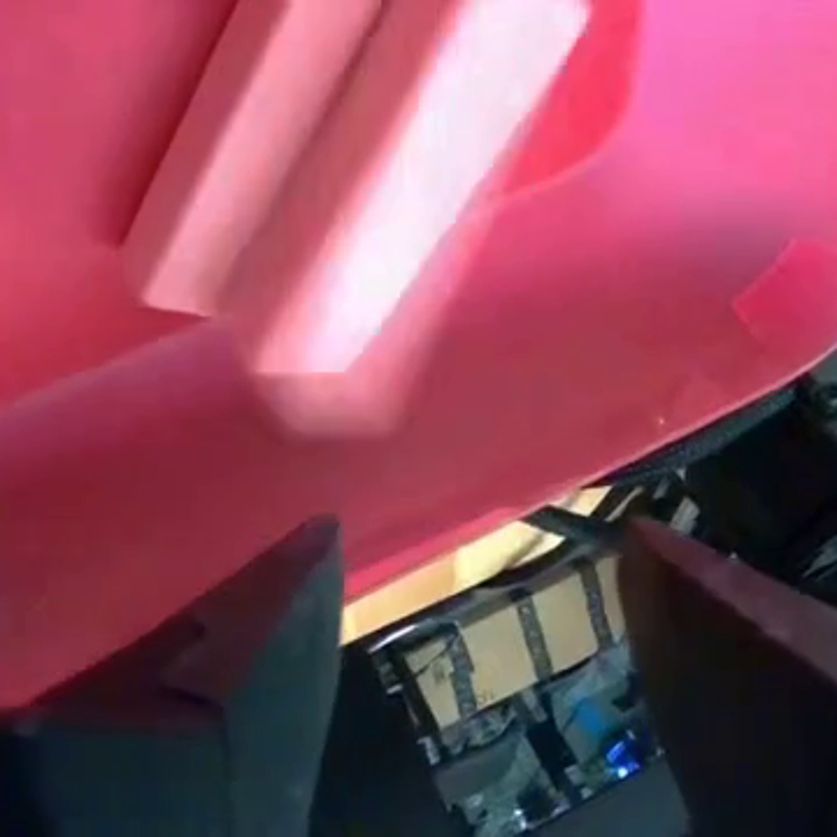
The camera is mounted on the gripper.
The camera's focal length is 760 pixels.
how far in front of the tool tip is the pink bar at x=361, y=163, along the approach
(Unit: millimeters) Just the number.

31

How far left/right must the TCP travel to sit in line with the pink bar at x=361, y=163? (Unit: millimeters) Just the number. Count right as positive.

-20

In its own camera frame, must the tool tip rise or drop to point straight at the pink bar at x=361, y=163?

up

